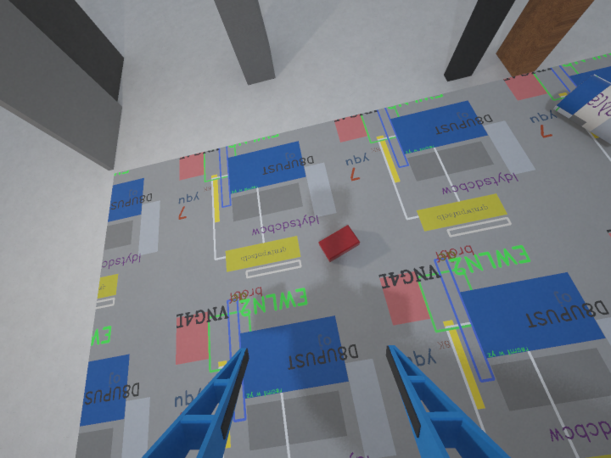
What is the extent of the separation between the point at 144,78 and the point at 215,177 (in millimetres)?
2069

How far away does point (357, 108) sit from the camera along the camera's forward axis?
1.33m

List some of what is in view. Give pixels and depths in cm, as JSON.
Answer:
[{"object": "battery", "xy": [590, 106], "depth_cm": 20.7}, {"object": "block", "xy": [339, 242], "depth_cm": 20.7}]

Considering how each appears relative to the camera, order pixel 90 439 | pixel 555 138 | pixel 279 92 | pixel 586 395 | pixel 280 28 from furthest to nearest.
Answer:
pixel 280 28 → pixel 279 92 → pixel 555 138 → pixel 90 439 → pixel 586 395

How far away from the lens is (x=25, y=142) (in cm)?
161.9

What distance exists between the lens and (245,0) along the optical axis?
1109mm

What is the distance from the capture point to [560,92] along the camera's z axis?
0.24 meters

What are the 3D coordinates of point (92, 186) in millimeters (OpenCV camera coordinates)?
(-1313, -265, 1400)

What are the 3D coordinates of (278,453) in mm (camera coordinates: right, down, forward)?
(-20, 172, 173)

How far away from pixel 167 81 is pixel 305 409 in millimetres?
2129

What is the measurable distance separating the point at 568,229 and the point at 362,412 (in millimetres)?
234

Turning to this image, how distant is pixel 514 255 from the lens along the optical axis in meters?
0.20

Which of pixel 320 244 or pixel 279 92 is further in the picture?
pixel 279 92

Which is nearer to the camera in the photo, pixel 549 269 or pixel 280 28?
pixel 549 269

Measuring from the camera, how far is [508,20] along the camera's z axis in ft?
4.58

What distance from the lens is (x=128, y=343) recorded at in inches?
8.49

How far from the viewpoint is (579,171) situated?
213 mm

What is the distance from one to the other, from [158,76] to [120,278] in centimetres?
204.4
